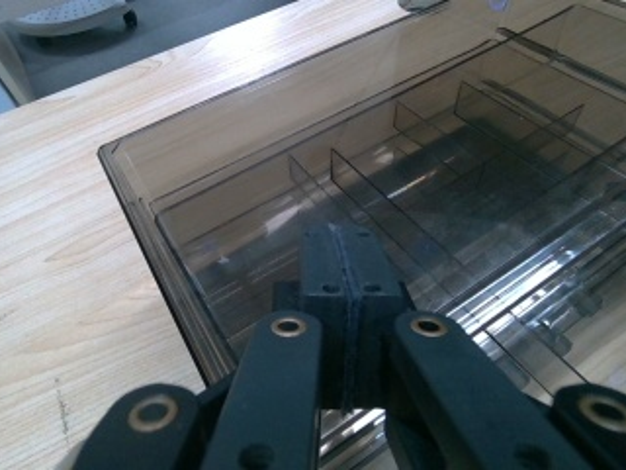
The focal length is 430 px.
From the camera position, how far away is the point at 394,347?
0.072 meters

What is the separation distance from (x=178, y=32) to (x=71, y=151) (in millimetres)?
1412

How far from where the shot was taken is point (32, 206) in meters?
0.278

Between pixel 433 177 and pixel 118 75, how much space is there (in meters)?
0.286

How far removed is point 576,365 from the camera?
203 mm

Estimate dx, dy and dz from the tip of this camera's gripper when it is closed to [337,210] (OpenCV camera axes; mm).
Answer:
(11, -22, 142)

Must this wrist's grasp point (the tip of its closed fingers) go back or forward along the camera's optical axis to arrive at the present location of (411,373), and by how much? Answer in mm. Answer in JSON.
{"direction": "back", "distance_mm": 49}

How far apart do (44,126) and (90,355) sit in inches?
8.47

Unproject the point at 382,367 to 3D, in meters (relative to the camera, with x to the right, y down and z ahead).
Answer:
(0.013, 0.025, 0.081)

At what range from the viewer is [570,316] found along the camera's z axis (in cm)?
21.8

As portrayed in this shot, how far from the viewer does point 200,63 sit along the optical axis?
0.372 meters

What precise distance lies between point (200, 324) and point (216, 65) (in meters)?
0.330

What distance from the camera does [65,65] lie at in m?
1.425

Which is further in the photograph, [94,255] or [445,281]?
[94,255]

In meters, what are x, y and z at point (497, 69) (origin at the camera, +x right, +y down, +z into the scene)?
(0.111, -0.100, 0.261)

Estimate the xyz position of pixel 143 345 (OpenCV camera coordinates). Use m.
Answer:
(-0.088, 0.058, 0.216)

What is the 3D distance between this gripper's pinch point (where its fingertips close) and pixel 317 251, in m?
0.017

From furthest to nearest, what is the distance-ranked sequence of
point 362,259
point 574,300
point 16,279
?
point 16,279 → point 574,300 → point 362,259

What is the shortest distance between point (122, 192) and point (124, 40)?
1.653 m

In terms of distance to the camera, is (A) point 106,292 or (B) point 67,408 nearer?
(B) point 67,408

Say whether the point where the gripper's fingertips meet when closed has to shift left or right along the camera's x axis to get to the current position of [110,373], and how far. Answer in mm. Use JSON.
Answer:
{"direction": "left", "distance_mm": 105}

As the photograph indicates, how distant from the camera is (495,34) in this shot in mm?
249

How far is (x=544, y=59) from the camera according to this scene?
0.237 metres

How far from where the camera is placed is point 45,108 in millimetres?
343

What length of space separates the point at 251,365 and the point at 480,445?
0.031 metres

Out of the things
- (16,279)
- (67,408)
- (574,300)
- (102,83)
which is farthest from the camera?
(102,83)
